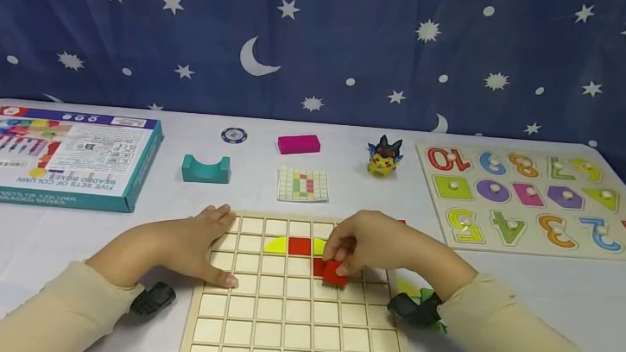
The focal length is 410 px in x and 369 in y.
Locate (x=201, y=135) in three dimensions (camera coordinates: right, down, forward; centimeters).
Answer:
(-17.2, -6.9, 62.6)

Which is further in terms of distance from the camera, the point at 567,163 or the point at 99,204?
the point at 567,163

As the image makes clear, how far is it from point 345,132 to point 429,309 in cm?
37.9

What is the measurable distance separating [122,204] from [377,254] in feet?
1.01

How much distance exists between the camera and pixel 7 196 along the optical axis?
469mm

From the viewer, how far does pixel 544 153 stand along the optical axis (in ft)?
2.31

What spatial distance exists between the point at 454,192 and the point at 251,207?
0.29m

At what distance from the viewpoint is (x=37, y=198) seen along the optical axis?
0.47 m

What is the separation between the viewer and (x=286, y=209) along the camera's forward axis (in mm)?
533

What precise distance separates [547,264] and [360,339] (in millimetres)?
281

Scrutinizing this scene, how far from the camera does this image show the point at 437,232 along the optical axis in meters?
0.54

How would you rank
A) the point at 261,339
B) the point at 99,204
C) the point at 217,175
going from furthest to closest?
1. the point at 217,175
2. the point at 99,204
3. the point at 261,339

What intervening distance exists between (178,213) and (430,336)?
326mm

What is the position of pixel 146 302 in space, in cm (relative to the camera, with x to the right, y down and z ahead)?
(-15.8, 13.2, 37.5)

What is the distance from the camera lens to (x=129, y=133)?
0.56 m

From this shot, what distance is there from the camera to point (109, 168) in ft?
1.64

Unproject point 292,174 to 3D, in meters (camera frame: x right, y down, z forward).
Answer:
(-0.030, -0.003, 0.587)

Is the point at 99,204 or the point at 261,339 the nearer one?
the point at 261,339

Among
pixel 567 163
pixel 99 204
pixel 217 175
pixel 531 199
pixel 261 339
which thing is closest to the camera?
pixel 261 339

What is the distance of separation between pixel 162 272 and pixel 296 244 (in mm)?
156

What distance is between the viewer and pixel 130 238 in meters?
0.36

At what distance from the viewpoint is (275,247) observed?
18.92 inches
